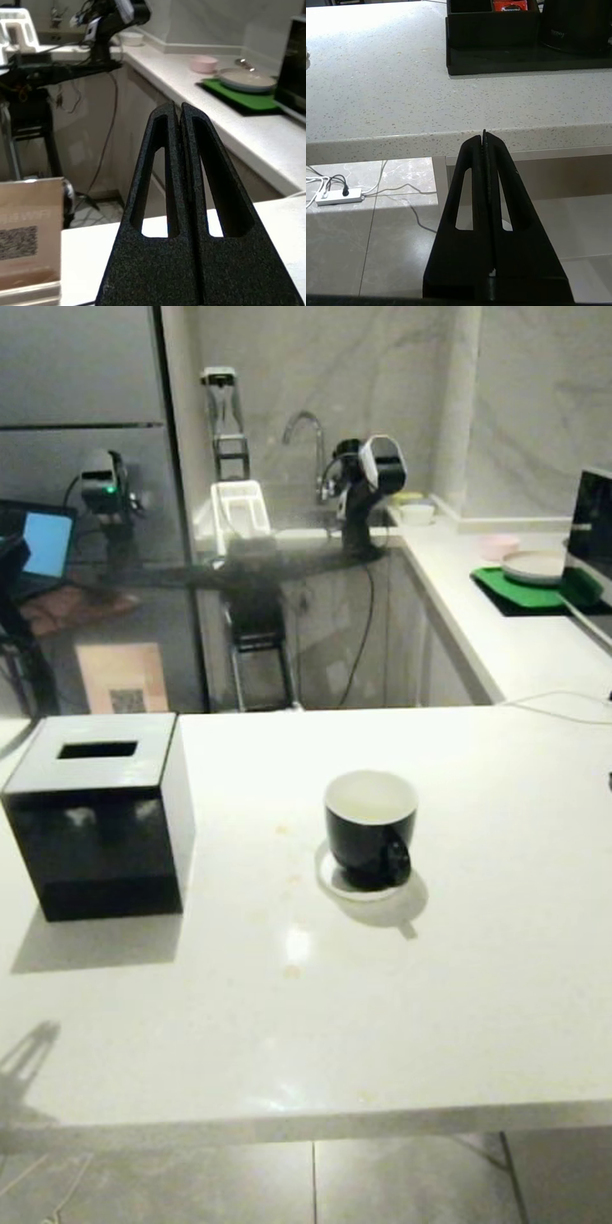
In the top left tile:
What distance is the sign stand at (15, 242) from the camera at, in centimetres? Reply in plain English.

The range from the camera to the sign stand at (15, 242) is 44.7 centimetres.

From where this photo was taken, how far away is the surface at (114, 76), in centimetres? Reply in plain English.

The camera is separated from the surface at (114, 76) by 179.4 centimetres.

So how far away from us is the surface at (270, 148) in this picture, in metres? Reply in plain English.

In this image, the depth of the surface at (270, 148) is roughly 0.942 metres.

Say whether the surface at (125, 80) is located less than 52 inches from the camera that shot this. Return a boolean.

false

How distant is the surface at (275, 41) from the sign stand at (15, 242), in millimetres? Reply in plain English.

The direct distance between the sign stand at (15, 242) and the surface at (275, 41) works out to 1497 millimetres.

